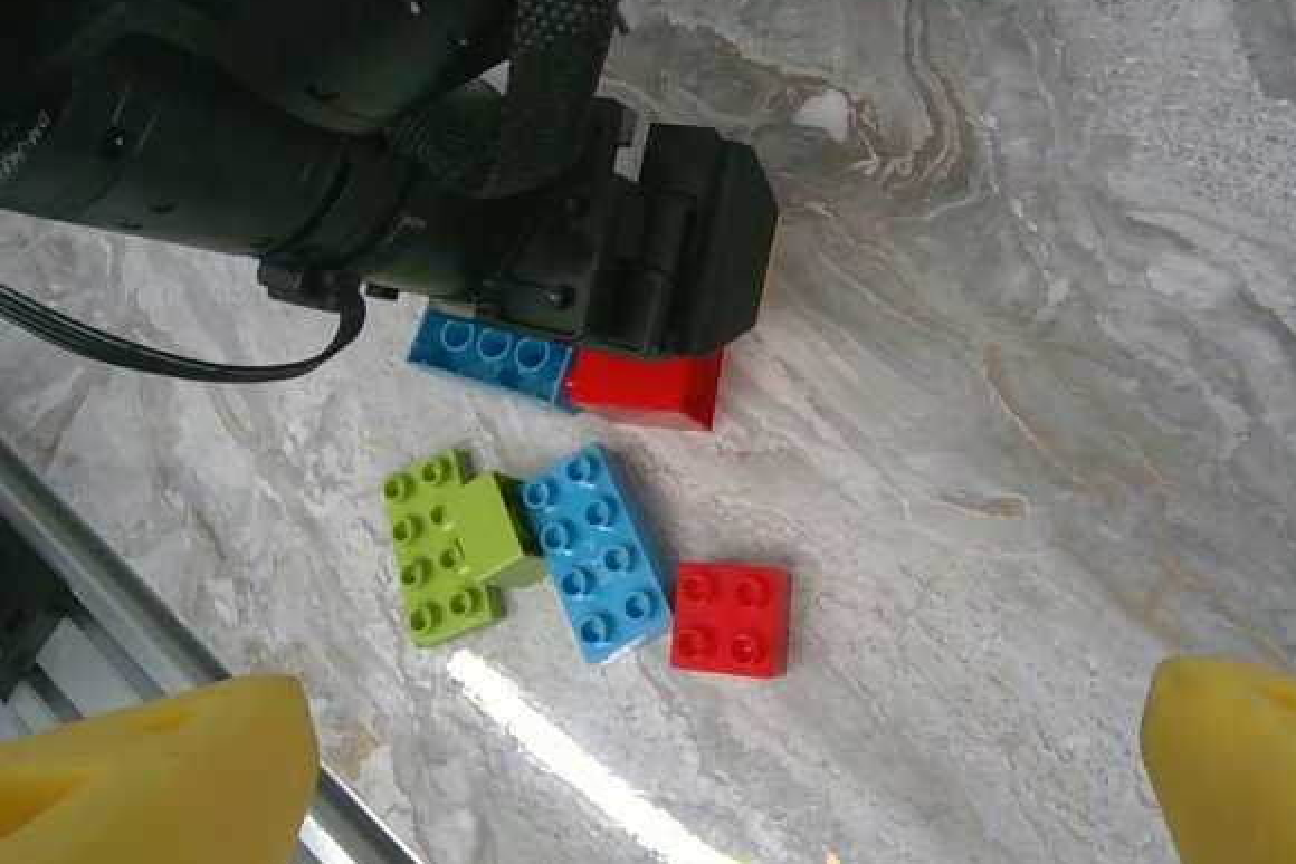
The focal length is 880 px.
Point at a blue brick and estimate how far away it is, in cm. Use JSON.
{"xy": [613, 577], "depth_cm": 27.3}
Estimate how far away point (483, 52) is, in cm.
13.6
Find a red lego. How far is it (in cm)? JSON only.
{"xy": [731, 610], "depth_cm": 26.0}
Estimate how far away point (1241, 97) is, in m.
0.27
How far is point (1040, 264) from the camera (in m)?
0.28
